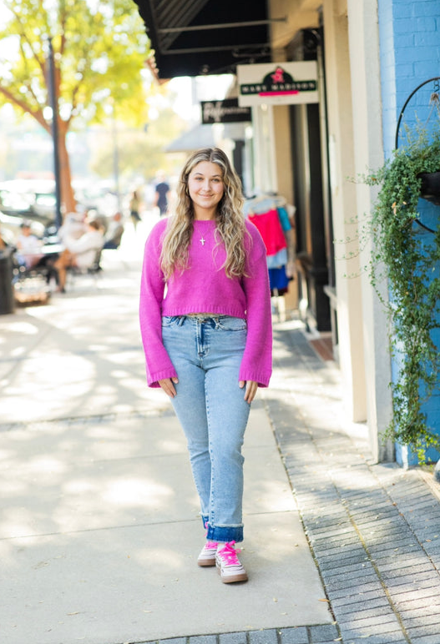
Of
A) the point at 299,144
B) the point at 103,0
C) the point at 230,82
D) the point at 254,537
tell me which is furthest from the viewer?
the point at 103,0

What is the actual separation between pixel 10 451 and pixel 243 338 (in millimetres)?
2883

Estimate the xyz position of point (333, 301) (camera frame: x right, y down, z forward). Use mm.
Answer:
(1055, -190, 8391)

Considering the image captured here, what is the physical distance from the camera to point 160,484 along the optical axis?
17.8 feet

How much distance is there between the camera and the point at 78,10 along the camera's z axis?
21.0 metres

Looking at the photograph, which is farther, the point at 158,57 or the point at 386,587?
the point at 158,57

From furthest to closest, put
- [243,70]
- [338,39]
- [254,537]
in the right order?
[243,70] → [338,39] → [254,537]

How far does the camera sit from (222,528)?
4.04m

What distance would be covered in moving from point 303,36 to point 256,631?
23.3 ft

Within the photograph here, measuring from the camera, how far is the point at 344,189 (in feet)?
20.6

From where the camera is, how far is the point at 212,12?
10.5 metres

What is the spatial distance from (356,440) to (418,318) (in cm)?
150

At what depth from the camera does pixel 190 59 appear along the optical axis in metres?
11.1

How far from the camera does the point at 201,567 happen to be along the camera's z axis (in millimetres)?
4198

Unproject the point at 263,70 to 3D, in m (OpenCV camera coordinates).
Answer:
(0.43, -2.51, 9.03)

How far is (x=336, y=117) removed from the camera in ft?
21.3

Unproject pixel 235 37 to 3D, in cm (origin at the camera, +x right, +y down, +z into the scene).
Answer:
(18, -347, 1103)

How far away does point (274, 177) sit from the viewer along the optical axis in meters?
11.8

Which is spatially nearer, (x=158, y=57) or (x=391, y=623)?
(x=391, y=623)

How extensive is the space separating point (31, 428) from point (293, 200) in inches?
221

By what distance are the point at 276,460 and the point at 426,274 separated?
1583 millimetres

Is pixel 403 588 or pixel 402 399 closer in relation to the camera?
pixel 403 588

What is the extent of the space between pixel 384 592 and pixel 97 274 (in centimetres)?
1551
